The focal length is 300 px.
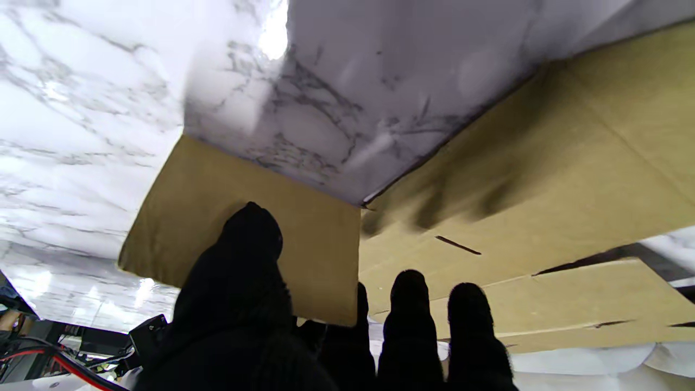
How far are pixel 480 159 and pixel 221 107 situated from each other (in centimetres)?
11.0

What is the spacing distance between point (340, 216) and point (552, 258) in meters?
0.148

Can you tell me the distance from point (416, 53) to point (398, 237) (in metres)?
0.121

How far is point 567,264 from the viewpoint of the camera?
0.651 ft

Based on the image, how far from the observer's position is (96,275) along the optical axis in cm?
34.9

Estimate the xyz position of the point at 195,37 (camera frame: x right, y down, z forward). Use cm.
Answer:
(-4.7, -5.5, 9.5)

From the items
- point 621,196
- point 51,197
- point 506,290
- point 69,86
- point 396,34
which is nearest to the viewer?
point 396,34

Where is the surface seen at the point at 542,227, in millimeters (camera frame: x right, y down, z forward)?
(113, 11, 166)

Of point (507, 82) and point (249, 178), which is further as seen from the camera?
point (249, 178)

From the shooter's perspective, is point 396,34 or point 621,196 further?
point 621,196

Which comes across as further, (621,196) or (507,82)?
(621,196)

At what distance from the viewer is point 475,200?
151 millimetres

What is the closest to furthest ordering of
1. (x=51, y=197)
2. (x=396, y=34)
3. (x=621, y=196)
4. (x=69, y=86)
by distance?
(x=396, y=34)
(x=69, y=86)
(x=621, y=196)
(x=51, y=197)

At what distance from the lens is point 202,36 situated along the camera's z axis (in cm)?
9.4

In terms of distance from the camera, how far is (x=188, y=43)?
97 mm

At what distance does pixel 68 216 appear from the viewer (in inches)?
8.51

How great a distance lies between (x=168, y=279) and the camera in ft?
0.335

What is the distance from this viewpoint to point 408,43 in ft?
0.296

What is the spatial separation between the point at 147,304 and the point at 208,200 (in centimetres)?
45.4

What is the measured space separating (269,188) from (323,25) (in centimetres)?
7.2

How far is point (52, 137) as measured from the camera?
0.143 metres

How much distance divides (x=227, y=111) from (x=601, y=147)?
0.149 metres

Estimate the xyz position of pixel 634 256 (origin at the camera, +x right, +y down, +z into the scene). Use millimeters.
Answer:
(186, 31, 185)
